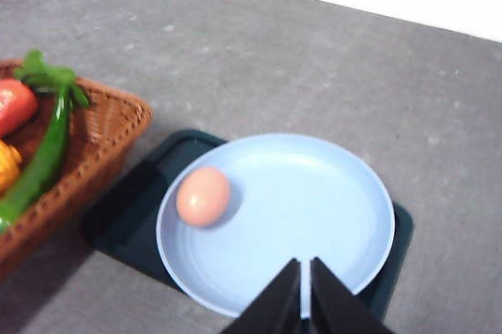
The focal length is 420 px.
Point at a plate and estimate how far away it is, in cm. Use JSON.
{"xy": [307, 202], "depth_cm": 39.7}
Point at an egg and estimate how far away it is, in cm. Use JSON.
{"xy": [205, 192], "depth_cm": 35.8}
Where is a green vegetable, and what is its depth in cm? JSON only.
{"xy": [38, 178], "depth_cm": 36.4}
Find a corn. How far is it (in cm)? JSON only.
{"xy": [8, 159], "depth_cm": 36.7}
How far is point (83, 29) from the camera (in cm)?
60.0
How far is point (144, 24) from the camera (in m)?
0.620
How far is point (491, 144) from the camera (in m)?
0.485
